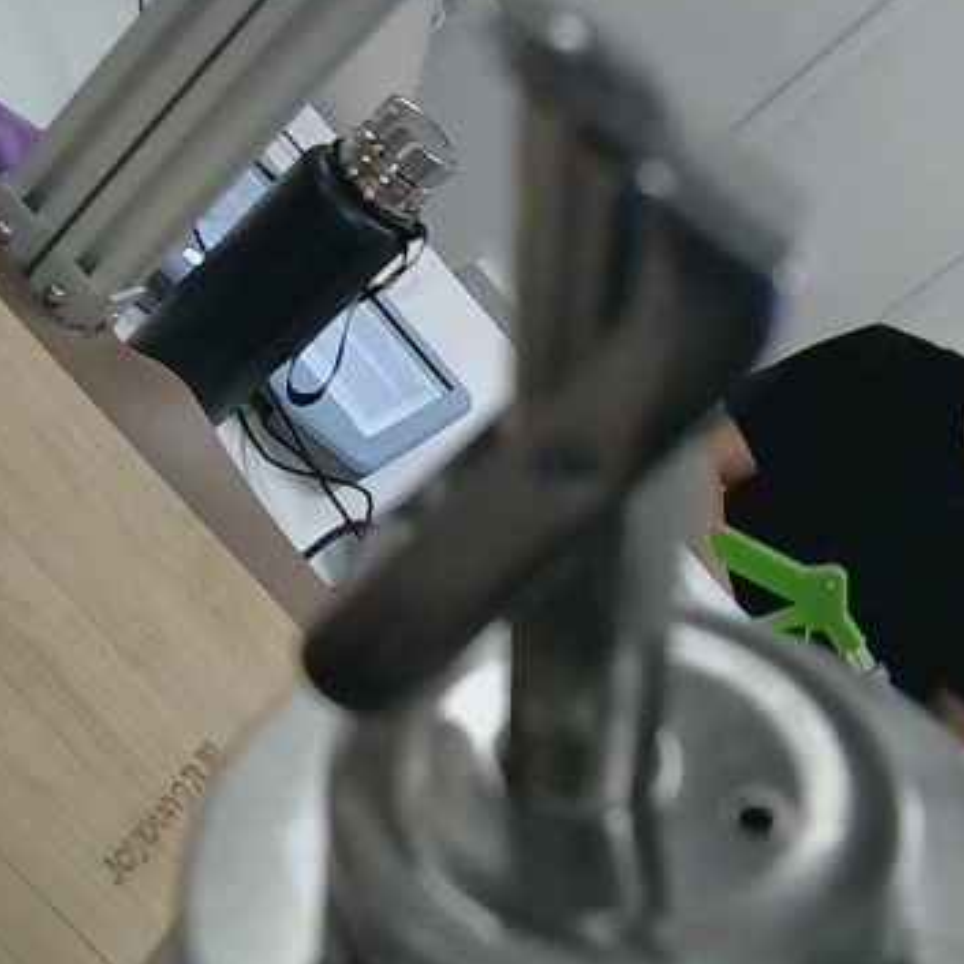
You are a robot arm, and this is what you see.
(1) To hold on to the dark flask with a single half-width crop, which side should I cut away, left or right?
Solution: right
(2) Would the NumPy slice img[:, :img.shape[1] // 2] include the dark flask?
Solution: yes
